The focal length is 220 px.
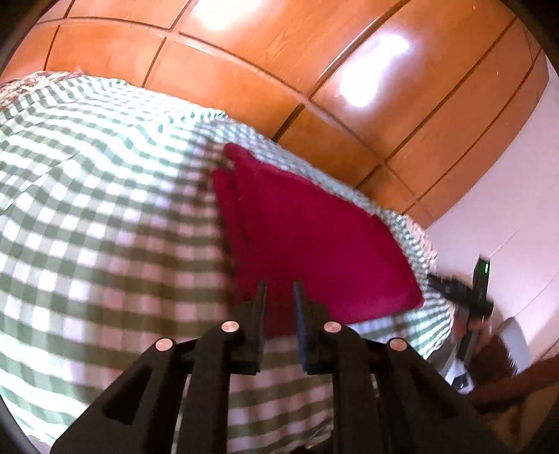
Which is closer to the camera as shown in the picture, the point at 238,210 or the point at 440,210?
the point at 238,210

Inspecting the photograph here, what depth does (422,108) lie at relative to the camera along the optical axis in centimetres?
52.8

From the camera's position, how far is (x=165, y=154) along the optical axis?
0.798ft

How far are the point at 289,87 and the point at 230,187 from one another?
15.37 inches

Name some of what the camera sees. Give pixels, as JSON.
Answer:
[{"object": "pale wall", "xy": [507, 210]}, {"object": "green-and-white checked bedspread", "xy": [87, 210]}, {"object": "folded dark-red cloth", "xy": [314, 244]}]

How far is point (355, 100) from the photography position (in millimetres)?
507

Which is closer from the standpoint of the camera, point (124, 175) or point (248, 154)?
point (124, 175)

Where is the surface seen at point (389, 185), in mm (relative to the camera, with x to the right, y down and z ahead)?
(476, -210, 816)

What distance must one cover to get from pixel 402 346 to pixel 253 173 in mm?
259

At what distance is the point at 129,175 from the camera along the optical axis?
7.51 inches

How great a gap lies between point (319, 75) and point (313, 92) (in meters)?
0.053

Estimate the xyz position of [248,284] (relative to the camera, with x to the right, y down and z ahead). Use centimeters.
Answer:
(-2.7, 4.5, 18.9)

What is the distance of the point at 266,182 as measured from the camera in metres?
0.294

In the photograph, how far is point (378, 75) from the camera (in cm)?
44.2

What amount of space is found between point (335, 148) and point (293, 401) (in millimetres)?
672

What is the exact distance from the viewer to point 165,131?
0.261 m

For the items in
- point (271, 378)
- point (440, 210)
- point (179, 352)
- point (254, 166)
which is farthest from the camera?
point (440, 210)

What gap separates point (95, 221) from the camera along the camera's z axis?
0.137m
